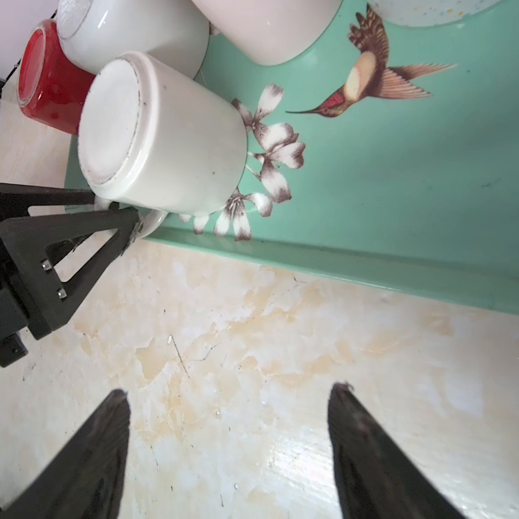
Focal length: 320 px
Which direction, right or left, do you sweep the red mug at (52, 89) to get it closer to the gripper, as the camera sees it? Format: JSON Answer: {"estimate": "right"}
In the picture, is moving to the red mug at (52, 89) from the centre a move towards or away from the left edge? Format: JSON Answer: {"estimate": "towards"}
